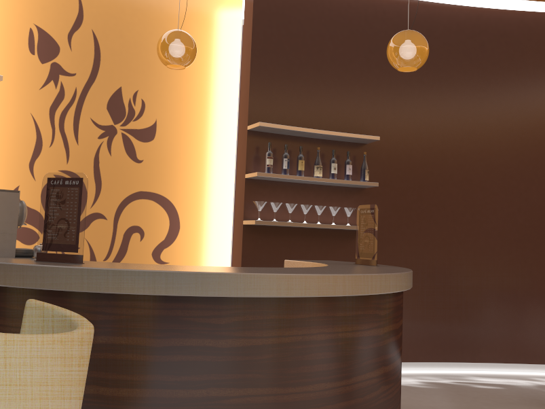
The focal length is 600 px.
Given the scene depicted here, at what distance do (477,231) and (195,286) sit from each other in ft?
14.6

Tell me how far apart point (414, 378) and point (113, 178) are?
338 cm

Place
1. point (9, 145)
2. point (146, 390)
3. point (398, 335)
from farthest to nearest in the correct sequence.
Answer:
1. point (9, 145)
2. point (398, 335)
3. point (146, 390)

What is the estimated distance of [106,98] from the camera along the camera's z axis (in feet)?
18.1

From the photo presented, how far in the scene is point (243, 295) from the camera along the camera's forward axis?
2.52m

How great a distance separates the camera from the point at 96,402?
2.47 meters

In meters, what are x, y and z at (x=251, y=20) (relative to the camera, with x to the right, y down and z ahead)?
(-0.20, -1.72, 5.59)

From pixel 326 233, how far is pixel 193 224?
132 cm

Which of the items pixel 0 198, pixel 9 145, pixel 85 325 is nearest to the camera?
pixel 85 325

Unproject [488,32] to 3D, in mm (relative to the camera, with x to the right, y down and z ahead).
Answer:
(2290, -1818, 6338)

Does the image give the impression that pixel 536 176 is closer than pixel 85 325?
No

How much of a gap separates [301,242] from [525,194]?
97.5 inches

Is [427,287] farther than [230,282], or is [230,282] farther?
[427,287]

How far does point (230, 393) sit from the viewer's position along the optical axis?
2537 millimetres

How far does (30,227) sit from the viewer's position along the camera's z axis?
16.8ft

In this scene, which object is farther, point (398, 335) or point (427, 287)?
point (427, 287)

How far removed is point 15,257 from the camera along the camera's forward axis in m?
3.11

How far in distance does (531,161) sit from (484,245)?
1032mm

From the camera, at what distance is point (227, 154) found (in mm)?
6262

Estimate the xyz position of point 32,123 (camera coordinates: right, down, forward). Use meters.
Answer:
(-2.06, -0.70, 5.15)

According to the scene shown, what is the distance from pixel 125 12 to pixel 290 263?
116 inches

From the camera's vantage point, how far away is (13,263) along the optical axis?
2.54 m

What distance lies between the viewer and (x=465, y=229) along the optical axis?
618 centimetres
